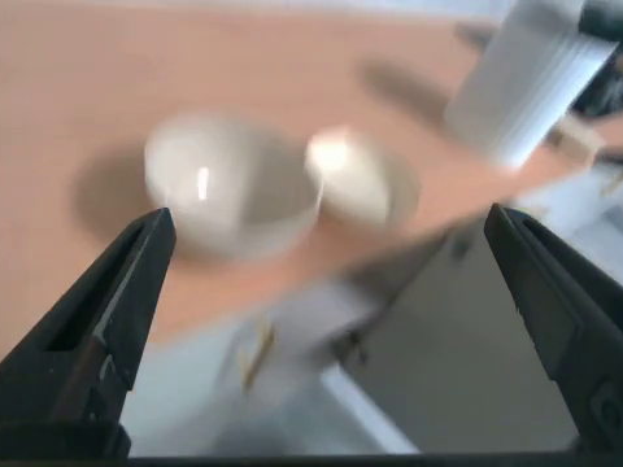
### depth from camera for the spot at (434, 116)
Measure in cm.
69.3

### Please tell me whether the spot at (343, 145) or the spot at (447, 251) is farther from the camera.
spot at (447, 251)

### Roughly how far is the spot at (343, 145) from the spot at (434, 116) in the actual scene, in cm?
26.6

### Tell me if the spot at (174, 157) is beyond 50 cm from the camera.
no

### Is the spot at (351, 84) nearer to the point the photo was taken from than the spot at (575, 82)?
no

### For this image, determine the depth of the spot at (419, 328). Measure in cm.
81.8

### How far is it from the spot at (575, 82) over to the spot at (447, 251), in cm?
30.1

